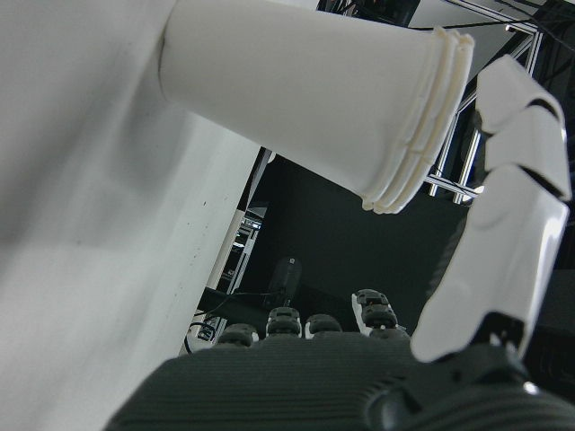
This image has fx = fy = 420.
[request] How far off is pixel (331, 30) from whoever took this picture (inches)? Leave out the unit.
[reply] 6.4
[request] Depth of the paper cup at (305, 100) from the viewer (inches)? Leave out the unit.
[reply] 6.4
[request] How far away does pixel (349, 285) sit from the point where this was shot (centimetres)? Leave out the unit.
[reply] 67.1
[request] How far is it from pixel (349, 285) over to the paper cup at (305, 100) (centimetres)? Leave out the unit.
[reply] 53.9
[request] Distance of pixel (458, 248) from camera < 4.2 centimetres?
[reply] nope
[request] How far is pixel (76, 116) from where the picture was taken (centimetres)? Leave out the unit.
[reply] 13.3
